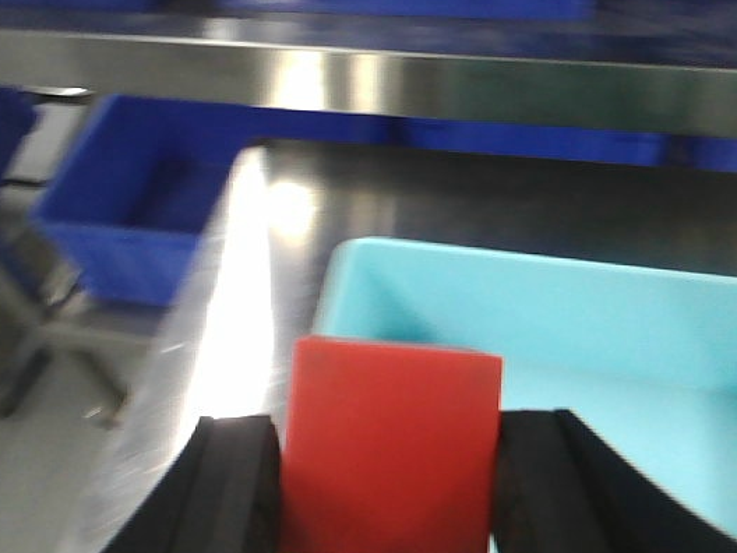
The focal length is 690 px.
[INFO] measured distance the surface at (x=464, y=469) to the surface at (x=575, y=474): 2.0 cm
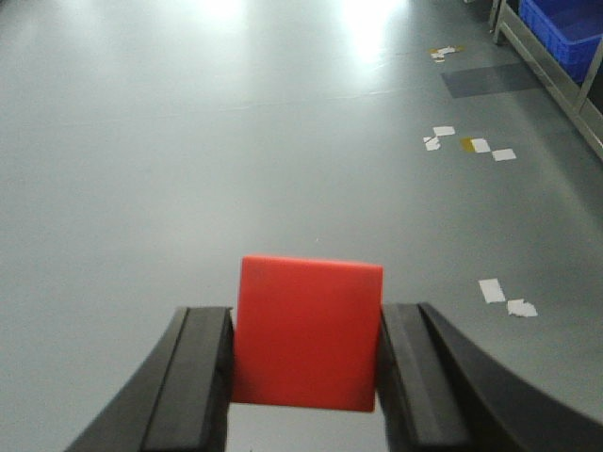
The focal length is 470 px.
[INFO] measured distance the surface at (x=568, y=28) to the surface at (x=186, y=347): 196.7 cm
